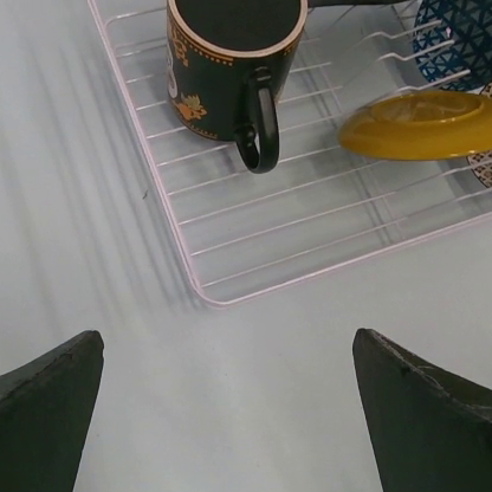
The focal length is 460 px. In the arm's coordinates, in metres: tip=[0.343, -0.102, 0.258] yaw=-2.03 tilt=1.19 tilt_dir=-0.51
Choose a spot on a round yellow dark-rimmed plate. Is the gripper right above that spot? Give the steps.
Round yellow dark-rimmed plate: pixel (426, 125)
Spot straight below the gripper: (197, 397)
Offset right in the picture ~ 0.173 m
Offset up in the picture ~ 0.200 m
Picture right, in the arm's axes = (cos(yaw), sin(yaw)) = (cos(-2.03), sin(-2.03)) = (-0.443, -0.896)
Picture up, in the arm's axes = (-sin(yaw), cos(yaw)) = (0.896, -0.443)
Move = offset right * picture right + offset up * picture up = 0.173 * (-0.443, -0.896) + 0.200 * (0.896, -0.443) = (0.103, -0.244) m
New position = tip + move = (0.343, -0.102) + (0.103, -0.244) = (0.446, -0.346) m
Length of the move = sqrt(0.103**2 + (-0.244)**2) = 0.265 m
Lined up (within 0.02 m)? 0.265 >= 0.02, so no
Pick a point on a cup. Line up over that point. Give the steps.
Cup: pixel (232, 46)
Spot straight below the gripper: (197, 397)
Offset right in the picture ~ 0.016 m
Offset up in the picture ~ 0.229 m
Picture right, in the arm's axes = (cos(yaw), sin(yaw)) = (cos(-2.03), sin(-2.03)) = (-0.443, -0.896)
Picture up, in the arm's axes = (-sin(yaw), cos(yaw)) = (0.896, -0.443)
Move = offset right * picture right + offset up * picture up = 0.016 * (-0.443, -0.896) + 0.229 * (0.896, -0.443) = (0.198, -0.116) m
New position = tip + move = (0.343, -0.102) + (0.198, -0.116) = (0.541, -0.218) m
Length of the move = sqrt(0.198**2 + (-0.116)**2) = 0.229 m
Lined up already (within 0.02 m)? 0.229 >= 0.02, so no
